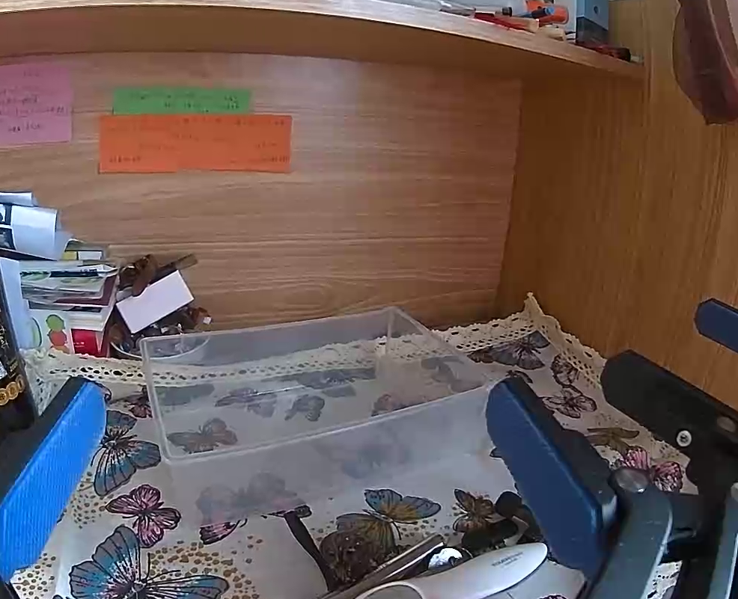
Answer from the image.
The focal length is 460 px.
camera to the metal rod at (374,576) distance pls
about 9.7 inches
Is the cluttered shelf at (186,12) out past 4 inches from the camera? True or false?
true
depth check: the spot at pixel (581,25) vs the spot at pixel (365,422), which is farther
the spot at pixel (581,25)
